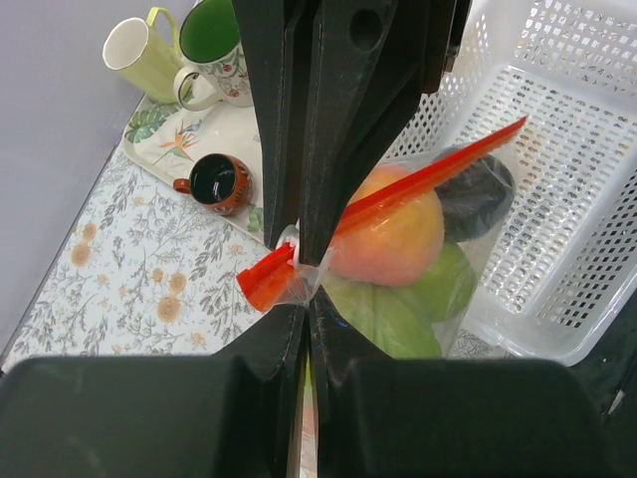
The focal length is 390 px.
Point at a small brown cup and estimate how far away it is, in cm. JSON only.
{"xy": [211, 181], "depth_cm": 55.6}
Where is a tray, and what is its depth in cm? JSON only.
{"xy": [170, 149], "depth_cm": 62.5}
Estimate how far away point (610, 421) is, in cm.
40.0
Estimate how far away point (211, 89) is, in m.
0.612
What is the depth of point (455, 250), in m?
0.266
